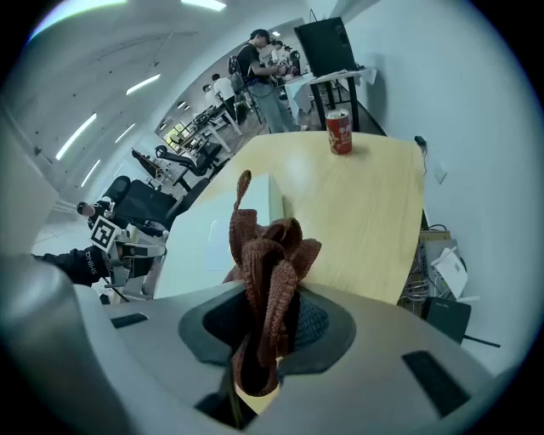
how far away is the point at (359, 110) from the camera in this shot Maybe 146.5 cm.
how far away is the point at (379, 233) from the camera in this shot Maybe 14.8 cm.
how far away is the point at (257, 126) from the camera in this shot Maybe 282.0 cm.
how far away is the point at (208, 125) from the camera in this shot Maybe 203.1 cm.
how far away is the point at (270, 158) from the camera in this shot Maybe 37.2 cm.
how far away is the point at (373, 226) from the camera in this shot Maybe 15.7 cm.
